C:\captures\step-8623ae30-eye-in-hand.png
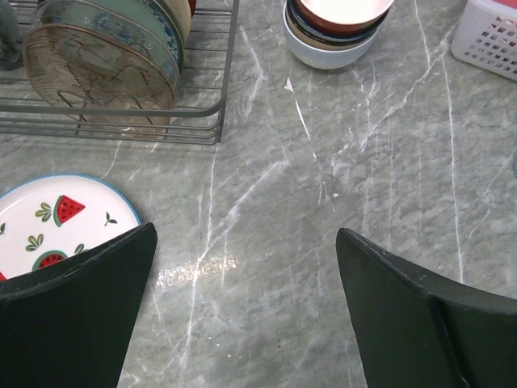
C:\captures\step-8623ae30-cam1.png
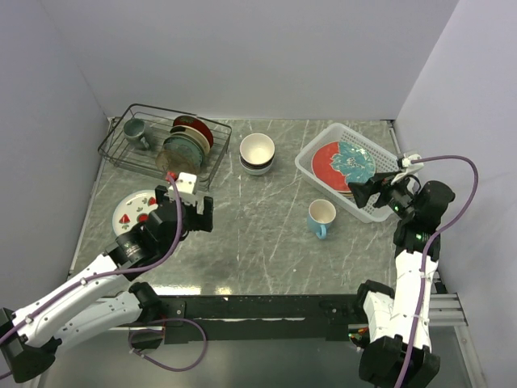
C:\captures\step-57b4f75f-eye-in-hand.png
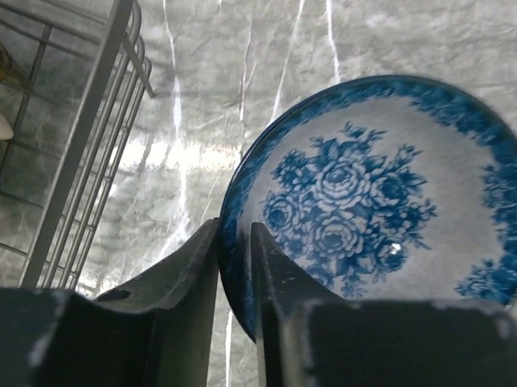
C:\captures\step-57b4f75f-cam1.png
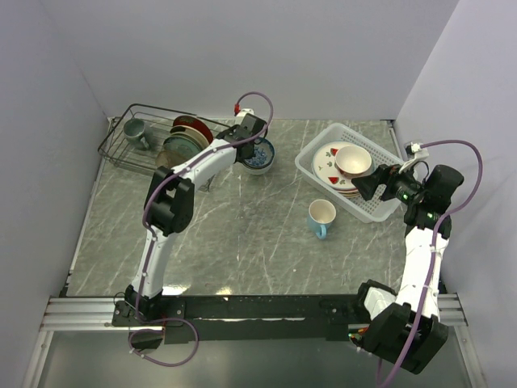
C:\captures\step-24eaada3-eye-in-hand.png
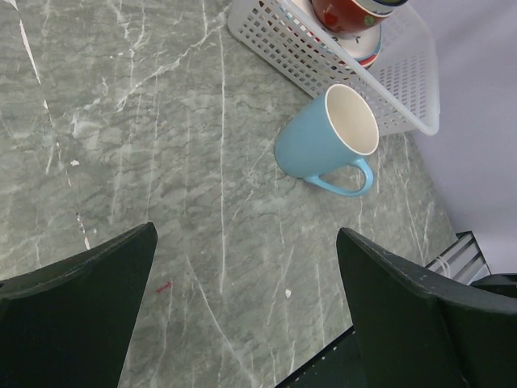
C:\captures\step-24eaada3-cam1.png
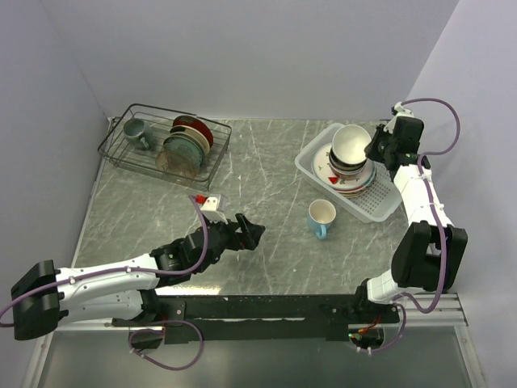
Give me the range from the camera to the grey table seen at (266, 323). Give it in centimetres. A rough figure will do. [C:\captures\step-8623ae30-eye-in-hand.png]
around 33 cm
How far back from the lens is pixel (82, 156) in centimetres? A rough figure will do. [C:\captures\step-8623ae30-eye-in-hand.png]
around 39 cm
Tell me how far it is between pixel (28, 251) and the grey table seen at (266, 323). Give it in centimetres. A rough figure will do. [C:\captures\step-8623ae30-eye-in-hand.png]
around 27 cm
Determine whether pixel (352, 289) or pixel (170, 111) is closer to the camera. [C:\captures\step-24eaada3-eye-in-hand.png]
pixel (352, 289)
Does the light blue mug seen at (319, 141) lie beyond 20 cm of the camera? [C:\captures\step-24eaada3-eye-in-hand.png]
yes
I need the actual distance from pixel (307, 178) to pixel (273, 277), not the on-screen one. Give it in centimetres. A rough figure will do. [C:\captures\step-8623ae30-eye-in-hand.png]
around 12 cm
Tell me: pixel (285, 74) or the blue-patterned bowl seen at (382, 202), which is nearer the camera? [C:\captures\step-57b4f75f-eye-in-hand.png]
the blue-patterned bowl seen at (382, 202)
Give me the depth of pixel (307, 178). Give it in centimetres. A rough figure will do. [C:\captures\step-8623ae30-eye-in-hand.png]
around 38 cm
